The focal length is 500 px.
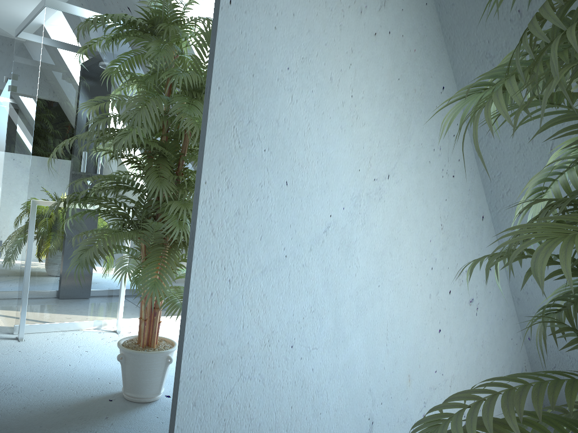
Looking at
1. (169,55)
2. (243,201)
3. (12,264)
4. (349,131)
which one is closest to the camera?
(12,264)

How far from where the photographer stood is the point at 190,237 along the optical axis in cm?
136

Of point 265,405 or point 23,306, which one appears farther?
point 265,405

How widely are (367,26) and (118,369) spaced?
1297mm

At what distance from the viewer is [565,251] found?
541 millimetres

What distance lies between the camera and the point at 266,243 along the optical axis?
4.91 ft

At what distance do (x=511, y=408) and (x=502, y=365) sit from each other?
77.3 inches

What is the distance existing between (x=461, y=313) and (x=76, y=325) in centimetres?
159

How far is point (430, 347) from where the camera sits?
2051mm

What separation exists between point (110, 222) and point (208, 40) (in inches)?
21.5

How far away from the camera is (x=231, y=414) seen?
4.83ft

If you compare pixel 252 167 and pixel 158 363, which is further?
pixel 252 167

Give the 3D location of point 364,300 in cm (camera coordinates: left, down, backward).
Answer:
(-27, 30, -178)

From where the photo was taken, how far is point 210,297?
4.58 ft

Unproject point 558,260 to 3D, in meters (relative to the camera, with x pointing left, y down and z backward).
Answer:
(-1.14, 0.19, -2.11)

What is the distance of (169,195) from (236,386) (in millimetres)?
601

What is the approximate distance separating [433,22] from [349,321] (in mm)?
1147

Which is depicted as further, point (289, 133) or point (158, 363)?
point (289, 133)

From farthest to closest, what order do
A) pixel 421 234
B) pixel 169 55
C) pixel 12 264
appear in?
pixel 421 234 > pixel 169 55 > pixel 12 264

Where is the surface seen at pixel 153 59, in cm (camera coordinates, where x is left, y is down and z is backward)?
(34, -39, -125)

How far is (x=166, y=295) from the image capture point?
1.33m

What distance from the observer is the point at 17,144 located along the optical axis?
108cm

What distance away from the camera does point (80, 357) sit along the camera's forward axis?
1.21m
